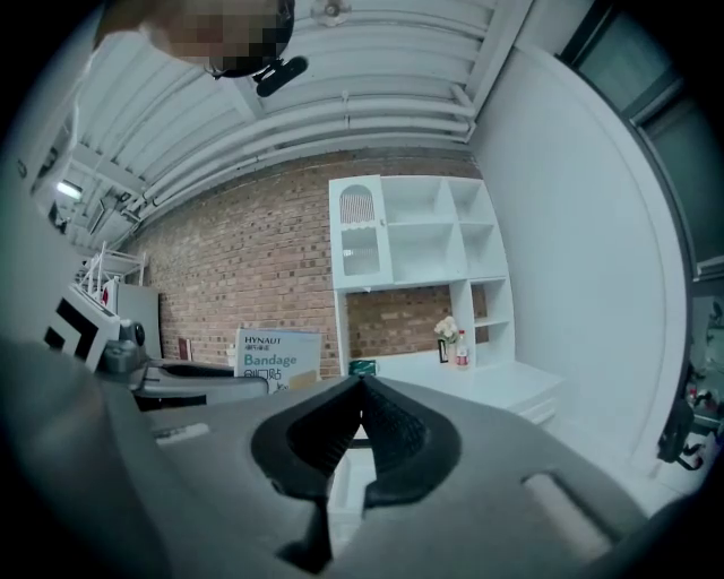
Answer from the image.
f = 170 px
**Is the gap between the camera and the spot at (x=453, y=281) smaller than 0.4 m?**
No.

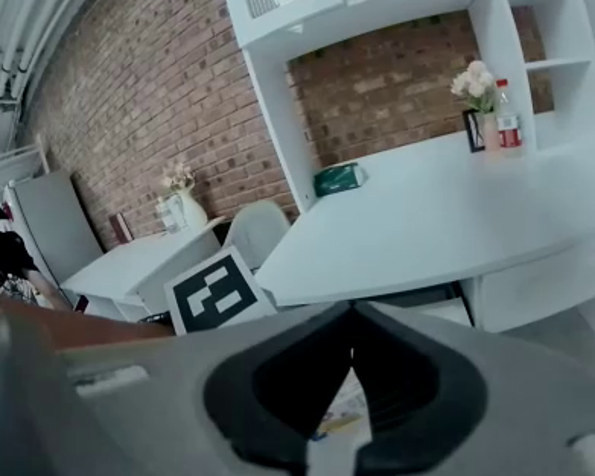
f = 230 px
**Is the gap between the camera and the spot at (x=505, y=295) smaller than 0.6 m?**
Yes.

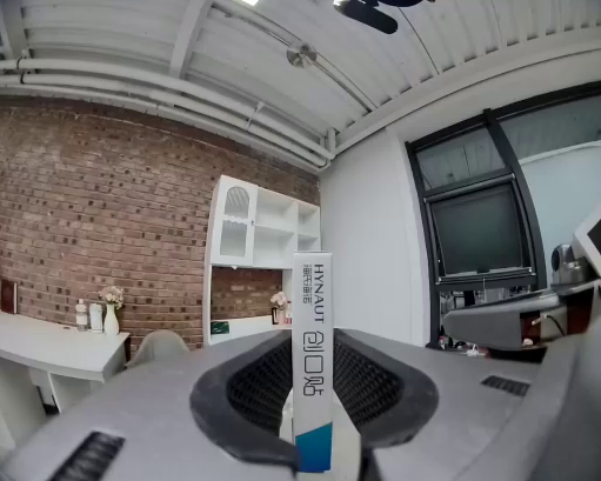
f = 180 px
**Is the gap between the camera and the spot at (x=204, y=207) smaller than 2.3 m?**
Yes.

